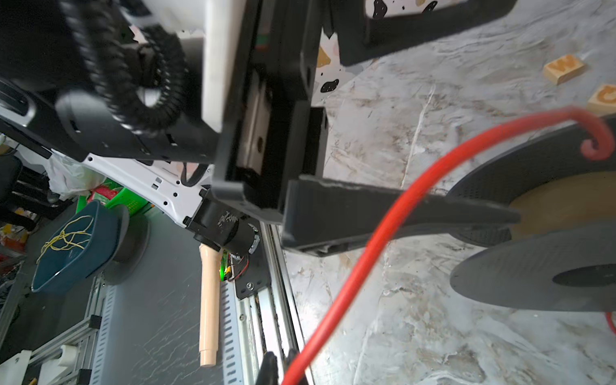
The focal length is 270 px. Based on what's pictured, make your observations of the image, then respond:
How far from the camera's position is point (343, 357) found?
1.187ft

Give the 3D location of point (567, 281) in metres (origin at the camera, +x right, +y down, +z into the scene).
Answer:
(0.208, 0.069, 0.242)

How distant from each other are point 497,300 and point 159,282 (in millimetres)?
622

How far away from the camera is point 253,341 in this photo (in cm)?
42.3

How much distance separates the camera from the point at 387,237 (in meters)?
0.07

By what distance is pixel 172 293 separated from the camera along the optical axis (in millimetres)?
560

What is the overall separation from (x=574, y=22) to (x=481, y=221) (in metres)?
0.55

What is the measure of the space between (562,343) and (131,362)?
0.68 metres

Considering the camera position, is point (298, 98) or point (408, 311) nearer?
point (298, 98)

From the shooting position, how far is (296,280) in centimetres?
45.0

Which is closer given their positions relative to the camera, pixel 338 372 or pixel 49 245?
pixel 338 372

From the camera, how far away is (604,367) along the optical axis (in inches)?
10.70

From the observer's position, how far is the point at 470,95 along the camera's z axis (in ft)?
1.58

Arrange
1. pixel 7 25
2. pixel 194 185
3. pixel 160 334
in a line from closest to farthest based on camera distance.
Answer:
pixel 7 25
pixel 194 185
pixel 160 334

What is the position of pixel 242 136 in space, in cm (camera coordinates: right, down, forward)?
(-2.5, -1.9, 10.0)

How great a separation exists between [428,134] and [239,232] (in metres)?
0.35

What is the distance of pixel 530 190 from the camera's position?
0.24 m
